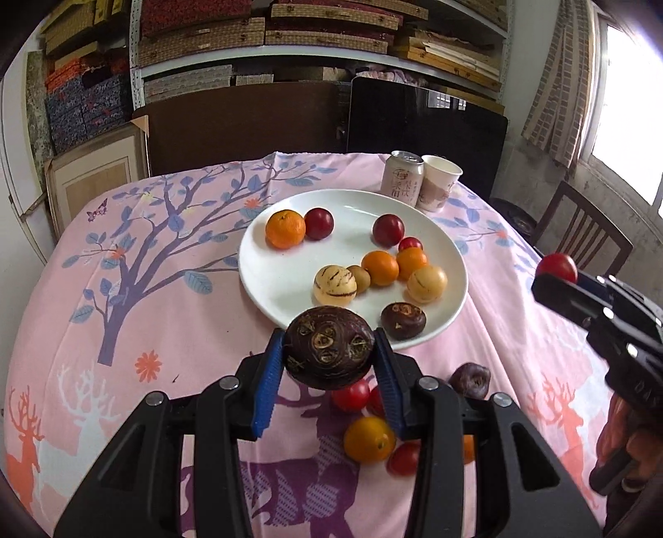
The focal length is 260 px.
camera range to the worktop at [174, 289]	25.0 cm
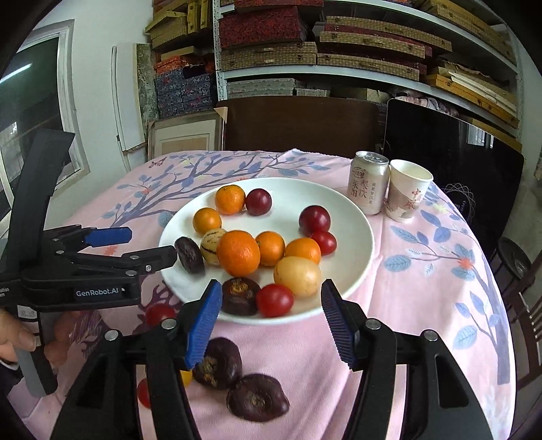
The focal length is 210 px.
camera range to the striped melon at [212, 249]	21.1 cm
